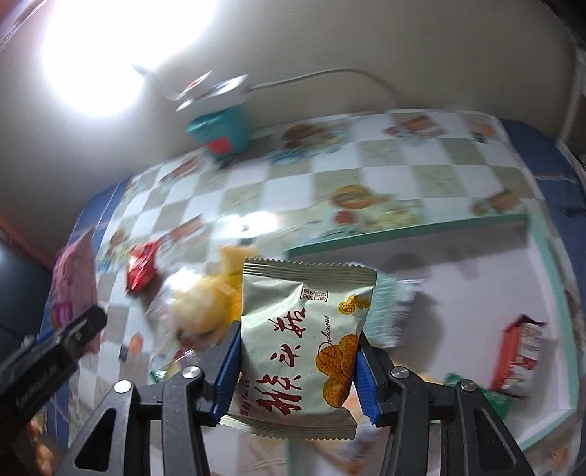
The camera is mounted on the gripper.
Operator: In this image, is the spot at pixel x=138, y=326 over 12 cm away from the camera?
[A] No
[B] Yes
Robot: [B]
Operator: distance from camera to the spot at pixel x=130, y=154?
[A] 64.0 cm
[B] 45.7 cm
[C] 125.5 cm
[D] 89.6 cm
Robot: [B]
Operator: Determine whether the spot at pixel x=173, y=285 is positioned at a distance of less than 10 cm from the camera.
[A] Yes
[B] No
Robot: [B]
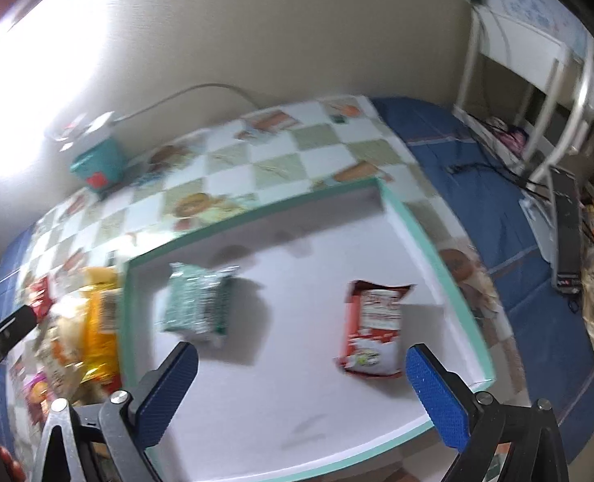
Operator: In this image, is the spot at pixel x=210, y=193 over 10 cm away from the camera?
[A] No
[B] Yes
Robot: [B]
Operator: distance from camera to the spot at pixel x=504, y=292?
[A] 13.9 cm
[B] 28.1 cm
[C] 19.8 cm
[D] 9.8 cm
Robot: [C]
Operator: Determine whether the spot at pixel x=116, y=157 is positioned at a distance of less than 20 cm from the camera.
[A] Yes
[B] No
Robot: [B]
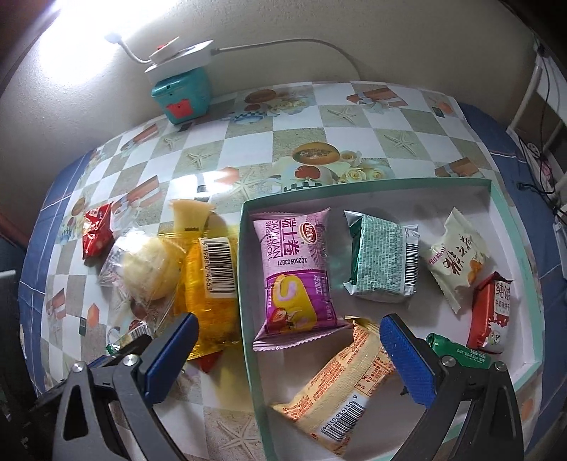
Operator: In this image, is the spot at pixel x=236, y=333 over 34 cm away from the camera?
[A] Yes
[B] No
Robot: [B]
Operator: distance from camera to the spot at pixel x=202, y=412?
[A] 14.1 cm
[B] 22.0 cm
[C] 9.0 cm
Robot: [A]
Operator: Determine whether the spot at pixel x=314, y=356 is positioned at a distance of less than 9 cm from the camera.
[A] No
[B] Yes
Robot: [A]
